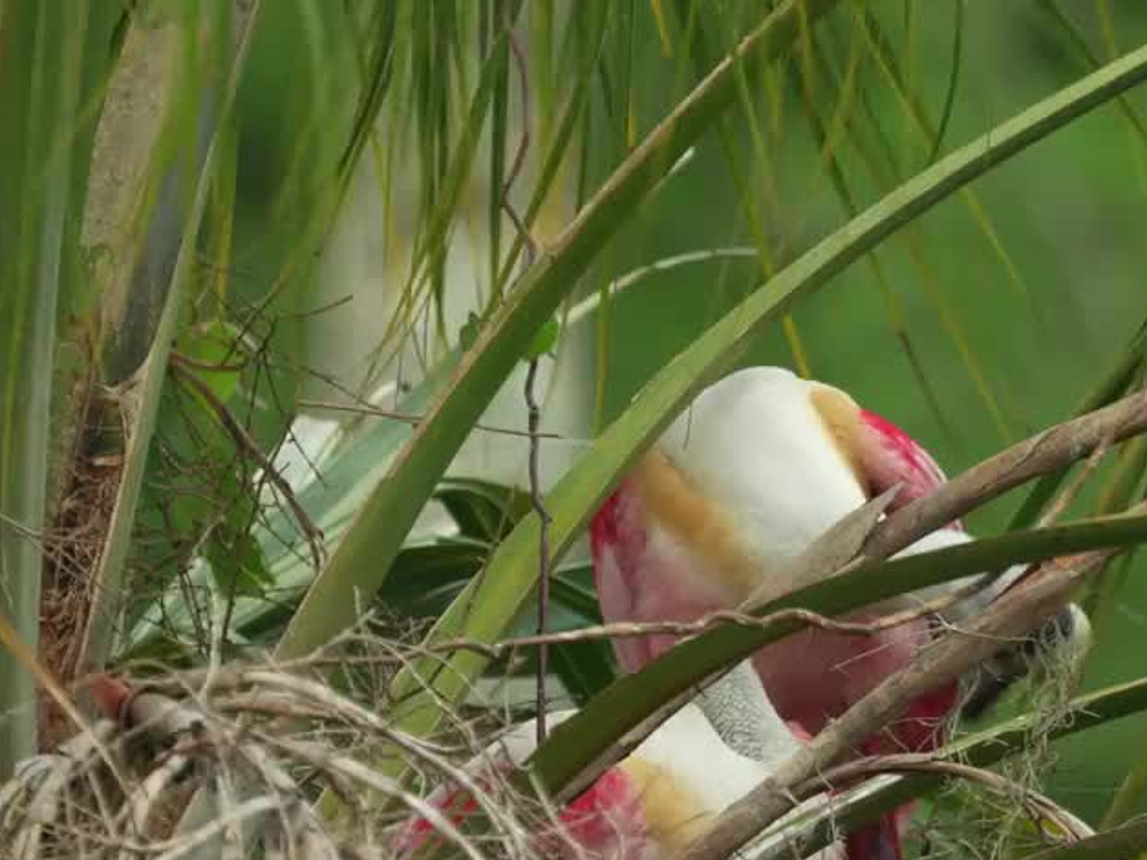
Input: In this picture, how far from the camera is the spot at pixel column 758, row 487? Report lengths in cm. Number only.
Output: 248.3
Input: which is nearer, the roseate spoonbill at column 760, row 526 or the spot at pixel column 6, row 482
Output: spot at pixel column 6, row 482
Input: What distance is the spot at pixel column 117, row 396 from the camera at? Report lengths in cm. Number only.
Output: 212.3
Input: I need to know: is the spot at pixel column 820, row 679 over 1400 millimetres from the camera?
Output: Yes
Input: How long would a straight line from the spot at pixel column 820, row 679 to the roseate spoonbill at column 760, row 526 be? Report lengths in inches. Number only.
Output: 8.9
